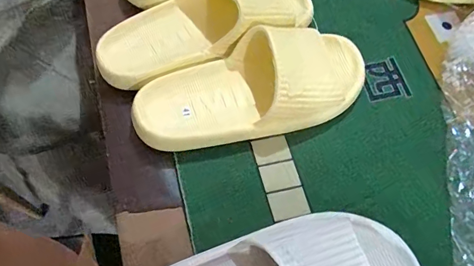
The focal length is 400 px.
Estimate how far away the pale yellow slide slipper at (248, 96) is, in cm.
43.0
